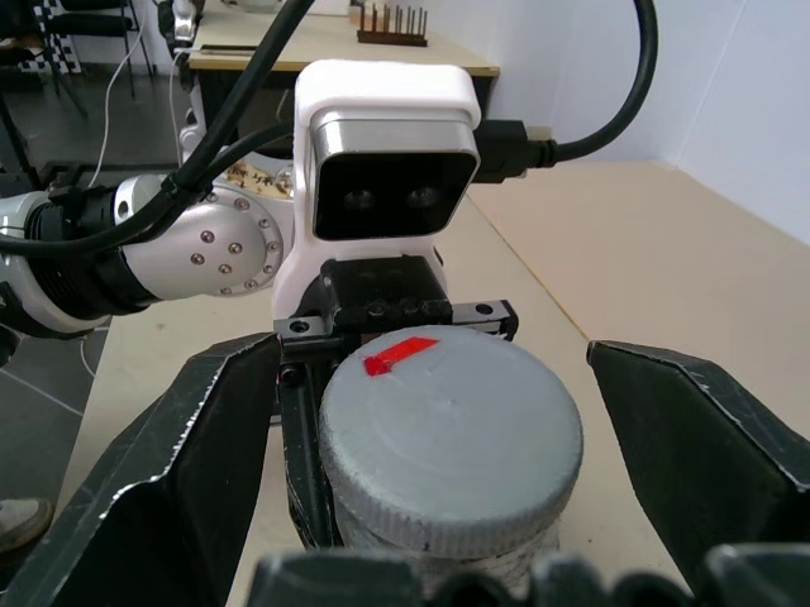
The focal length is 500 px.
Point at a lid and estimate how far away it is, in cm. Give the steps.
Location: (451, 436)
Edges: (320, 441), (581, 441)
Apparent size = 581 - 320 = 261 px
Physical size: about 4.3 cm
Depth = focal length * physical size / apparent size = 500 * 4.3 / 261 = 8.2 cm
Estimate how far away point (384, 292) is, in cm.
14.9
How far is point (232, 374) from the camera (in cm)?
7.5
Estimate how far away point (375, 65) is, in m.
0.125
